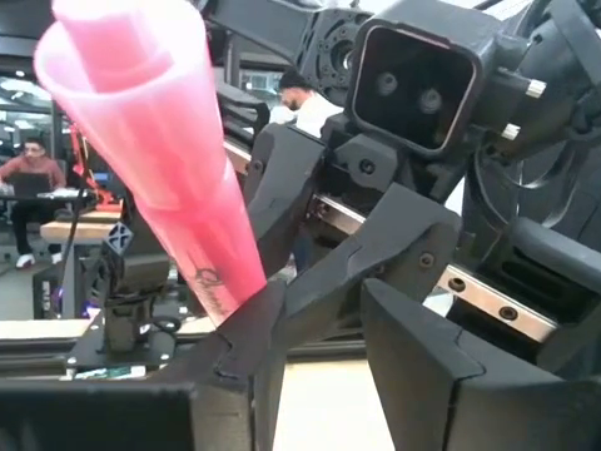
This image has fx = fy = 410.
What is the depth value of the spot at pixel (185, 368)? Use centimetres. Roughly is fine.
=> 6 cm.
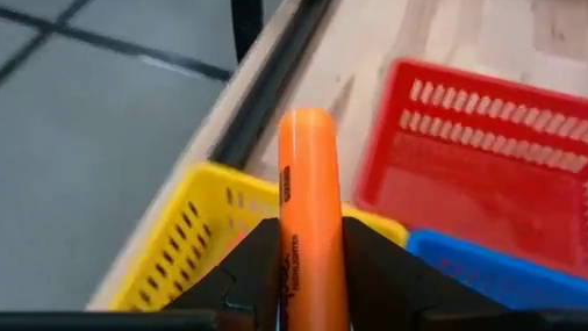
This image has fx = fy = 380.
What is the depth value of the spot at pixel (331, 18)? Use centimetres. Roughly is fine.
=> 35 cm.
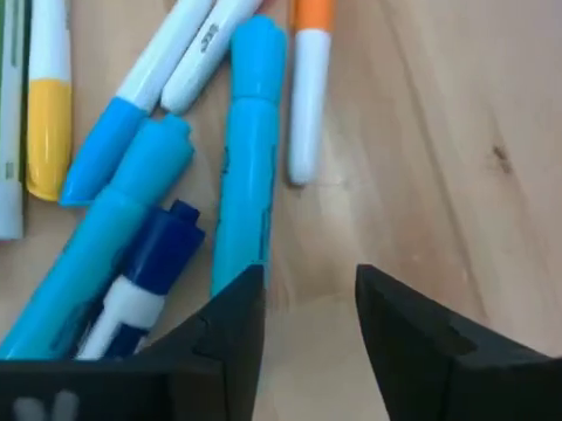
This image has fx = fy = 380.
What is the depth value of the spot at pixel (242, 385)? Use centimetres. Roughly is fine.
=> 7 cm.
